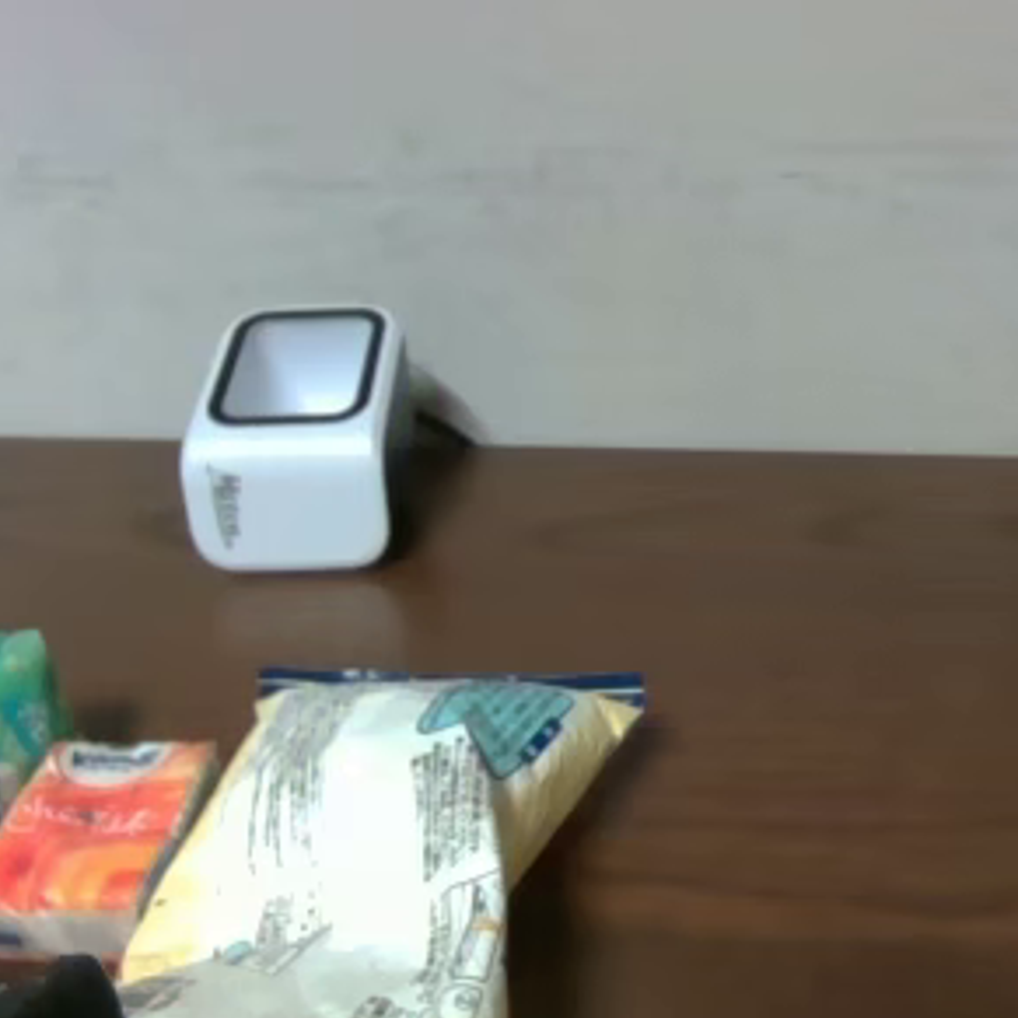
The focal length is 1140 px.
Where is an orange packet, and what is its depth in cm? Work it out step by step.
Position in the image: (103, 809)
Endpoints: (20, 956), (127, 747)
Size in the image = sqrt((127 - 20)^2 + (956 - 747)^2) = 235 px
Actual size: about 6.9 cm
Depth = focal length * actual size / size in the image = 1140 * 6.9 / 235 = 33.5 cm
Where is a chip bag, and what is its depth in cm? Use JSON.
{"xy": [313, 963], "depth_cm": 26.4}
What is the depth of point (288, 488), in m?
0.486
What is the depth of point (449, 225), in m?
0.570
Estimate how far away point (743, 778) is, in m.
0.381
